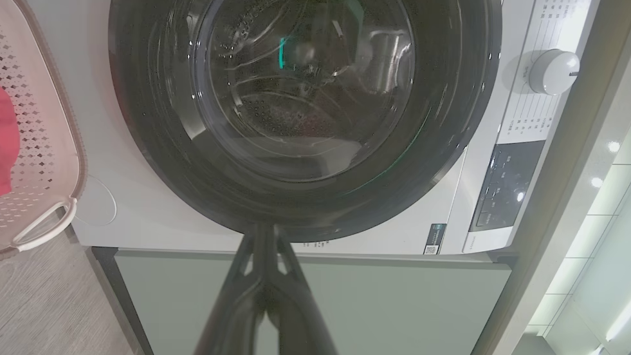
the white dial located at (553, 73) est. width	6.0 cm
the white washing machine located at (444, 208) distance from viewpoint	52.3 cm
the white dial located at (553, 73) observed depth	39.4 cm
